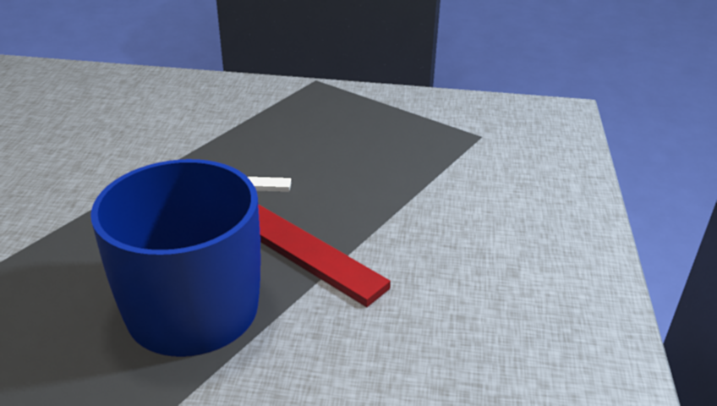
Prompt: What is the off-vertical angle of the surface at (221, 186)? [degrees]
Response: 1

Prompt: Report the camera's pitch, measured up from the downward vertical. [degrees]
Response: 54

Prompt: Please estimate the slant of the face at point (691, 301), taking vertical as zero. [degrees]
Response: 0

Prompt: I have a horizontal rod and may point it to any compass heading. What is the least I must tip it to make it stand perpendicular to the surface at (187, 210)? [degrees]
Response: 3

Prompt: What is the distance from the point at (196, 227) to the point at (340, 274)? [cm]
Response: 11.5

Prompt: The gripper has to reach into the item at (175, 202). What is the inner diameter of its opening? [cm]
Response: 9.9

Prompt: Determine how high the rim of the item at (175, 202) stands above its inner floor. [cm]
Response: 8.8

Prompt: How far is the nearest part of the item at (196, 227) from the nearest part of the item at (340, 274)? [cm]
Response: 3.7

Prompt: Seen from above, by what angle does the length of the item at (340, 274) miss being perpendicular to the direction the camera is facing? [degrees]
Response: 41

